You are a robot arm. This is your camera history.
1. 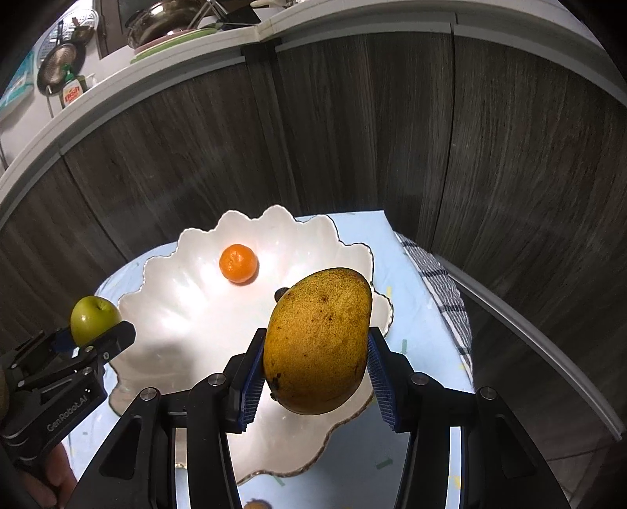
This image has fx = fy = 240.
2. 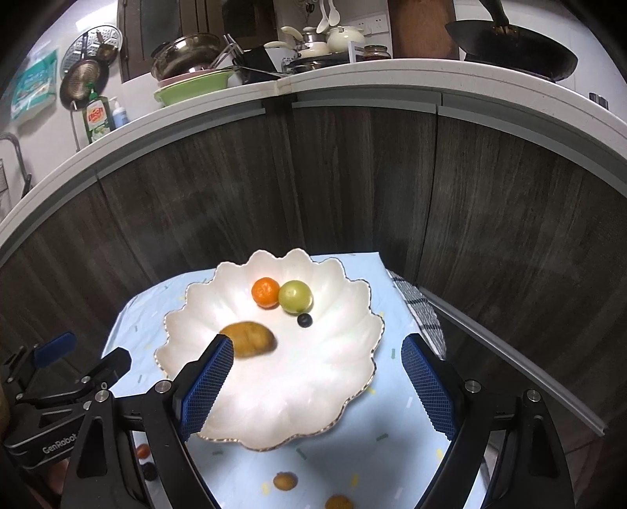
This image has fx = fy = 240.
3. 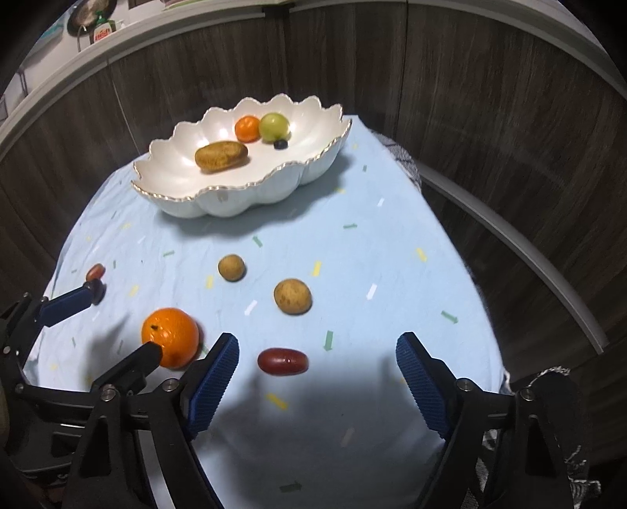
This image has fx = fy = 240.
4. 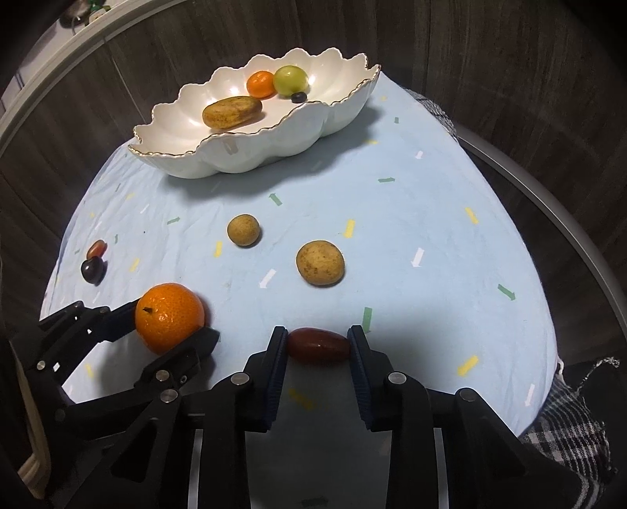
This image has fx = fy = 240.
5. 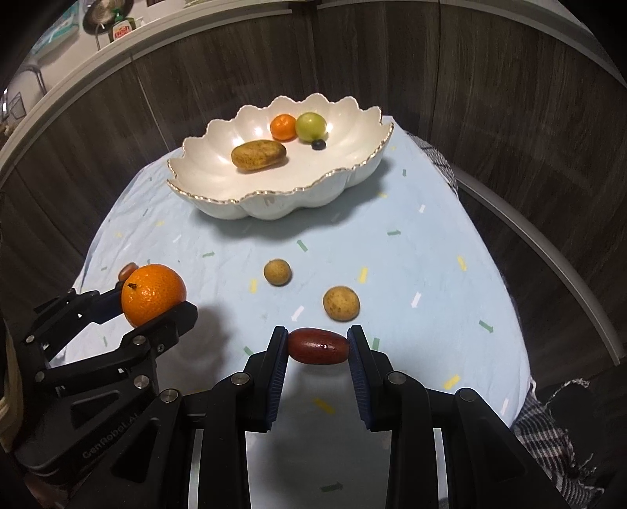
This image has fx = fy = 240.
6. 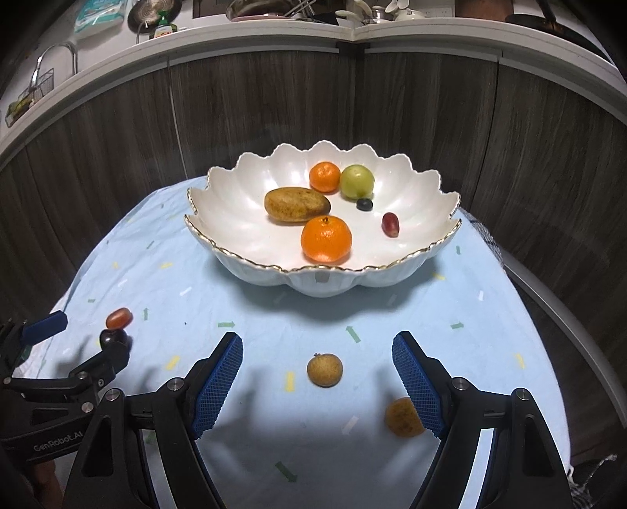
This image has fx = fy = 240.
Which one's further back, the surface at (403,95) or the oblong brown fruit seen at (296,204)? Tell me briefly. The surface at (403,95) is the farther one.
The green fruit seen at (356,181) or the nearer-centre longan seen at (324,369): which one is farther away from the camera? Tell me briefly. That would be the green fruit.
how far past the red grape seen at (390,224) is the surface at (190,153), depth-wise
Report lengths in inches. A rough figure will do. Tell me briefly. 7 inches, approximately.
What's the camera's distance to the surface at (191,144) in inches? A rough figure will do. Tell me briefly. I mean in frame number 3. Close to 13 inches.
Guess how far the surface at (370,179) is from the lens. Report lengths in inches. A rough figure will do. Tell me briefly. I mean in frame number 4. Maybe 7 inches.
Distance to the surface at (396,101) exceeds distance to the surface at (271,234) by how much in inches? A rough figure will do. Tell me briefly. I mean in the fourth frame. Approximately 3 inches.
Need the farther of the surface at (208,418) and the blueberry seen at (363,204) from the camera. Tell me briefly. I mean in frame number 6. The blueberry seen at (363,204).
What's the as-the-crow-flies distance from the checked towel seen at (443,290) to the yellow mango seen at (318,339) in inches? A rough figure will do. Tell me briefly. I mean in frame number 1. About 8 inches.
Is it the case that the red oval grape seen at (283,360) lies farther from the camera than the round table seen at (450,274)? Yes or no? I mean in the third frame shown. No
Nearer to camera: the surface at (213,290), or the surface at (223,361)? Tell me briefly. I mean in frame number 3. The nearer one is the surface at (223,361).
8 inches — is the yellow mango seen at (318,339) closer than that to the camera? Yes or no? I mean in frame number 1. Yes
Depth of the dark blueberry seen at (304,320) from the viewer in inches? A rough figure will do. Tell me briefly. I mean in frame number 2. Looks like 13 inches.
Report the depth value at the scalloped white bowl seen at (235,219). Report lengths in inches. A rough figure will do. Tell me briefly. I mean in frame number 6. I'd estimate 11 inches.
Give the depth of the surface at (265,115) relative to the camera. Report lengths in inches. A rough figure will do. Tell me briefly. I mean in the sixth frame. Estimated at 18 inches.
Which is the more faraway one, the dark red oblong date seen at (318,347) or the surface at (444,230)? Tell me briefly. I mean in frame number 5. The surface at (444,230) is the more distant one.
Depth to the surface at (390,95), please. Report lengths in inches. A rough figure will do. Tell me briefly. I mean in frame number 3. That's 14 inches.
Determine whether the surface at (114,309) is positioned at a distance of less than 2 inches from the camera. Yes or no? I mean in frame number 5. No
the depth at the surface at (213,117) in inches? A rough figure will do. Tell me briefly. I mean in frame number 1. Maybe 15 inches.
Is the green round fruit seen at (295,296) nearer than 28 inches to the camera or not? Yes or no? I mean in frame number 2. Yes
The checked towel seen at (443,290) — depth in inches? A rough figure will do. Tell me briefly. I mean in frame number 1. About 10 inches from the camera.
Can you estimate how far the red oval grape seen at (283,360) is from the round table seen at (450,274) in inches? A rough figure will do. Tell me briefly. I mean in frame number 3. Looks like 6 inches.
